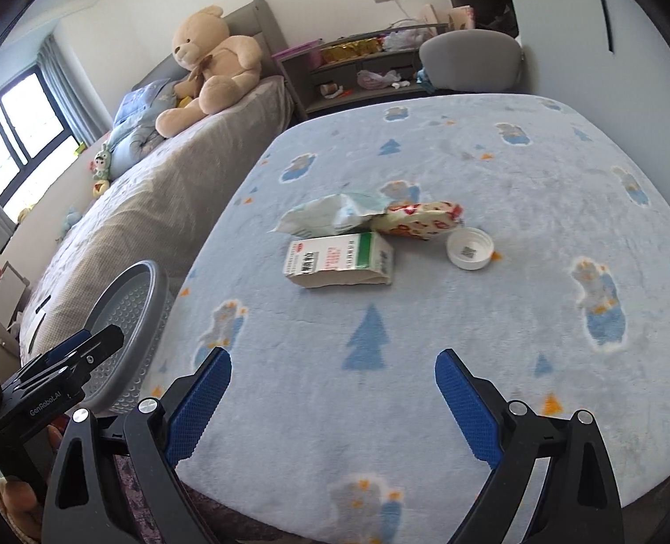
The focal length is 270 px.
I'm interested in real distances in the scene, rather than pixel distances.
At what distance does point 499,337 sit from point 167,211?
84.5cm

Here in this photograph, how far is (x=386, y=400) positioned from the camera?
0.531ft

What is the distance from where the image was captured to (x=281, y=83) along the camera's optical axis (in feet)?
4.259

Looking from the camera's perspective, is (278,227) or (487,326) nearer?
(487,326)

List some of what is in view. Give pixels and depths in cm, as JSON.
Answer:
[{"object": "blue patterned blanket", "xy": [466, 334], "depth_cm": 17.1}, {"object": "crumpled white wrapper", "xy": [328, 214], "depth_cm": 23.2}, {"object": "red-patterned snack wrapper", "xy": [417, 219], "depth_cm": 19.9}, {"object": "white cap", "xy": [470, 248], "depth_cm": 21.3}, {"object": "grey perforated basket", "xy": [128, 326], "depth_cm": 41.1}]

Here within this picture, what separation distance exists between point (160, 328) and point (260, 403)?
0.180 m

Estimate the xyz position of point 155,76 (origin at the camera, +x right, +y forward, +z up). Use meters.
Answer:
(-1.320, 1.267, 1.455)

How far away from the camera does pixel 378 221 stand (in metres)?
0.229

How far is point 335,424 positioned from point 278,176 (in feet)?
1.223

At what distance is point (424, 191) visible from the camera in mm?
280

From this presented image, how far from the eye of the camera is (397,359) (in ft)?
0.582

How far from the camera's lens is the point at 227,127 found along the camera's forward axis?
930 millimetres

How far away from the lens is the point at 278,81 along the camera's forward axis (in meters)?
1.268

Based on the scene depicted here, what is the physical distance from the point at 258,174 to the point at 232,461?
1.433ft

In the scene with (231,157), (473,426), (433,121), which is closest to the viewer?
(473,426)

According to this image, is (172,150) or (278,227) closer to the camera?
(278,227)

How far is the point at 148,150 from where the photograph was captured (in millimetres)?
1289

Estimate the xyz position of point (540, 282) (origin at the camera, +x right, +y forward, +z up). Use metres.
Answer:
(0.164, 0.170, -0.007)
